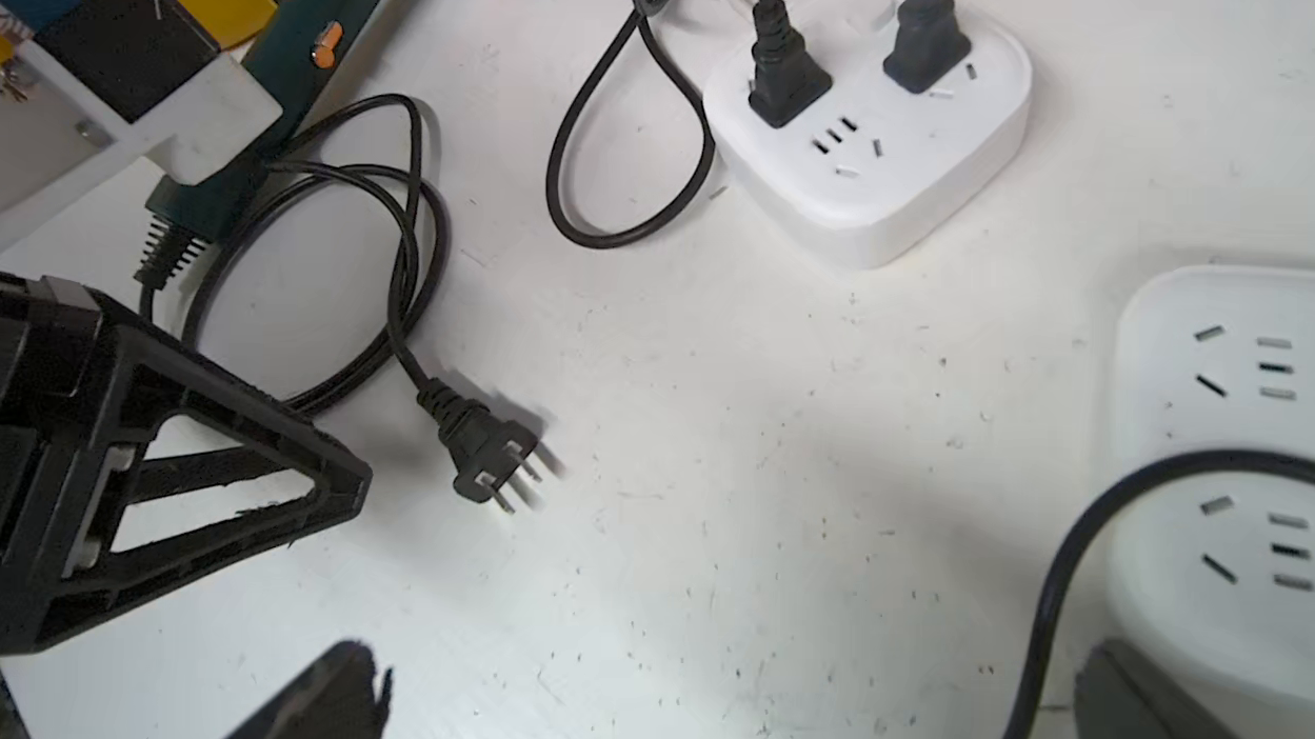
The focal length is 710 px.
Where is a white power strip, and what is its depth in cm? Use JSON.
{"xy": [872, 167], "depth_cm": 23.4}
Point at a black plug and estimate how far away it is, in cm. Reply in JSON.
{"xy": [935, 45], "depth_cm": 23.3}
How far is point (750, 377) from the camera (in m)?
0.242
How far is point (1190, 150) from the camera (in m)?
0.242
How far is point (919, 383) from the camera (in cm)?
22.7
